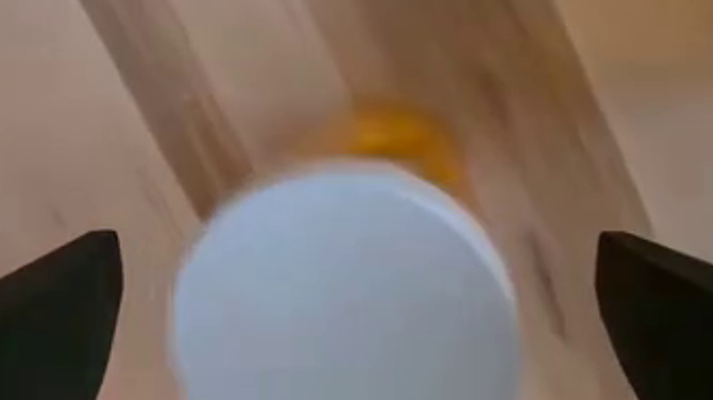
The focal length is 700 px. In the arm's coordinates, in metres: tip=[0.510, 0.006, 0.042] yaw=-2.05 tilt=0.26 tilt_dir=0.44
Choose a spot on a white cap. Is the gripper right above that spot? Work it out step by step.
White cap: at (345, 328)
Where the gripper would land: (366, 257)
Gap right in the picture ≈ 0.000 m
Gap up in the picture ≈ 0.000 m
Picture right, in the arm's axes = (cos(yaw), sin(yaw)) = (cos(-2.05), sin(-2.05)) = (-0.461, -0.887)
Picture up, in the arm's axes = (-sin(yaw), cos(yaw)) = (0.887, -0.461)
Move = gap right * picture right + gap up * picture up = 0.000 * (-0.461, -0.887) + 0.000 * (0.887, -0.461) = (0.000, 0.000) m
Target = tip + move = (0.510, 0.006) + (0.000, 0.000) = (0.510, 0.006) m
Distance to move = sqrt(0.000^2 + 0.000^2) = 0.000 m
Lined up (within 0.02 m)? 0.000 < 0.02, so yes
